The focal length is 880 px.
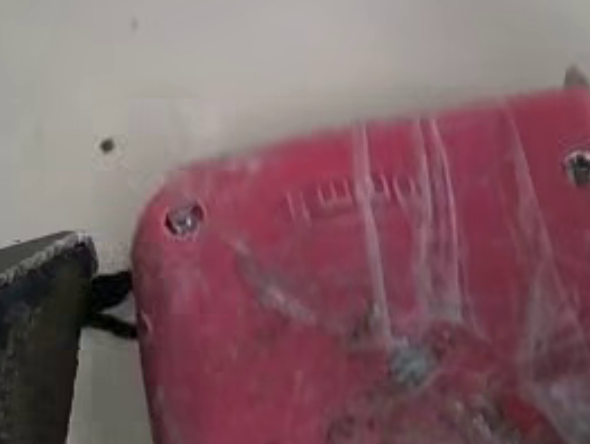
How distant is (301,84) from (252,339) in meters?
0.05

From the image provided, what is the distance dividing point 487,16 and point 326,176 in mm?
49

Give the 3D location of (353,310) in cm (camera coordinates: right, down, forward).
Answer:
(0.6, 0.9, 9.0)

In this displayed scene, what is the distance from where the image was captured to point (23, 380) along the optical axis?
8.1cm

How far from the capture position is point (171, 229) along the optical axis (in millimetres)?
97

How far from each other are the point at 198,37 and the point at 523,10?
0.05 m

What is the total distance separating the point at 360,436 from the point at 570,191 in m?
0.04

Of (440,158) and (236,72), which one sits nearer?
(440,158)

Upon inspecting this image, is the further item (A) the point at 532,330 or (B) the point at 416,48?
(B) the point at 416,48

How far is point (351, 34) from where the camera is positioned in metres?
0.13

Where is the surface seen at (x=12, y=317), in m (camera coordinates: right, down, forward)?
(-0.025, 0.009, 0.080)

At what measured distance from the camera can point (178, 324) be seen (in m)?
0.09

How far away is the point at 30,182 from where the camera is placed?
121 millimetres

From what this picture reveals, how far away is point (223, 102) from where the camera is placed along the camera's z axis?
12.5cm

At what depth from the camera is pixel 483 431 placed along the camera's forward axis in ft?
0.28

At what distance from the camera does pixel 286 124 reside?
0.12m

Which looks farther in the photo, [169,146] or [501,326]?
[169,146]

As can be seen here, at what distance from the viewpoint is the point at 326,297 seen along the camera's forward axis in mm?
90

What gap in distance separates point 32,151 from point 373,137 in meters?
0.05

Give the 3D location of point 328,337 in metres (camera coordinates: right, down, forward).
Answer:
(0.003, 0.012, 0.089)

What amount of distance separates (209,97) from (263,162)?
3.0 cm
